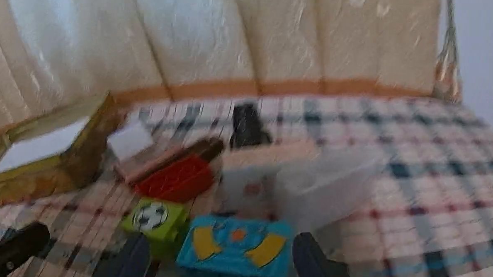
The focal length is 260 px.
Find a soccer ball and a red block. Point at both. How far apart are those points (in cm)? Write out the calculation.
Soccer ball: pixel (151, 215), depth: about 17.1 cm
Red block: pixel (180, 181), depth: about 21.6 cm
Gap in the image plane: about 2.6 cm
Depth gap = 21.6 - 17.1 = 4.5 cm
Total distance = sqrt(gap in the image plane^2 + depth gap^2) = sqrt(2.6^2 + 4.5^2) = 5.2 cm
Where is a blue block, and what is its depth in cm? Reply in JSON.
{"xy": [229, 273], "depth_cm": 12.9}
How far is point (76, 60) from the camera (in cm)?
41.0
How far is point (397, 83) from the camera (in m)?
0.31
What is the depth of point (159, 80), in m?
0.40
